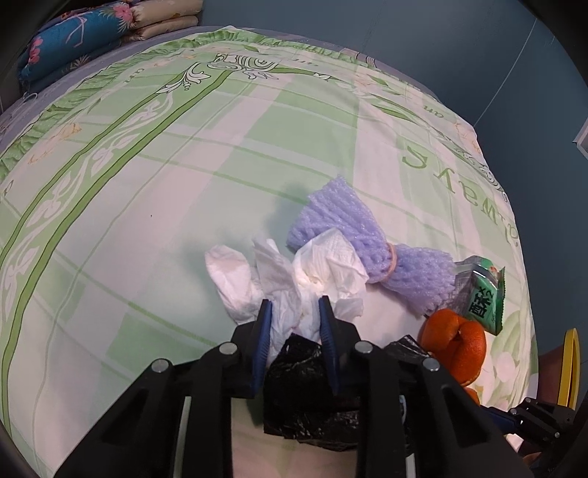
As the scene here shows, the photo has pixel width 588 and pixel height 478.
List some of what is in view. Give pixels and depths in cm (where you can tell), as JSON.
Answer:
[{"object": "blue wall", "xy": [459, 48]}, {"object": "folded floral bedding", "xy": [77, 40]}, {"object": "bed", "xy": [147, 206], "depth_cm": 15.1}, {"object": "crumpled white tissue", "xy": [290, 279], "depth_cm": 11.6}, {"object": "purple foam net", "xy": [353, 243]}]

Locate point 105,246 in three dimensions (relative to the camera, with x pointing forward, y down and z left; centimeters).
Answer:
(12.5, -0.2, 14.0)

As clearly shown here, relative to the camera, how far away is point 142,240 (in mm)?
136

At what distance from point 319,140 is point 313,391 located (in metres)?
0.24

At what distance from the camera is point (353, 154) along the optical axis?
23.9cm

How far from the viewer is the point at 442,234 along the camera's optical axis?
0.21 meters

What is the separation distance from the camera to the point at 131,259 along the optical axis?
0.13 meters

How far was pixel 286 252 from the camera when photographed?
156 millimetres

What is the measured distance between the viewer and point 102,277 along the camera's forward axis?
0.372 feet

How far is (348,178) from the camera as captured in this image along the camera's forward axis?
0.22 meters

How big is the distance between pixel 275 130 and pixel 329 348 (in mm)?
232

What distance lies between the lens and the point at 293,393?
3.39 inches

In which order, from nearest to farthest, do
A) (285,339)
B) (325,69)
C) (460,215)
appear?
(285,339)
(460,215)
(325,69)

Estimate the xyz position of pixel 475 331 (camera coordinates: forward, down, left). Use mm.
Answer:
(109, 55, -123)

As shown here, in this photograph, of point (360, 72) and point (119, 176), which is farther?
point (360, 72)

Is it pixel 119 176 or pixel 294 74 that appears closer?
pixel 119 176

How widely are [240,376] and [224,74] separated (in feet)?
1.41

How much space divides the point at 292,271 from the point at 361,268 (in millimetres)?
40
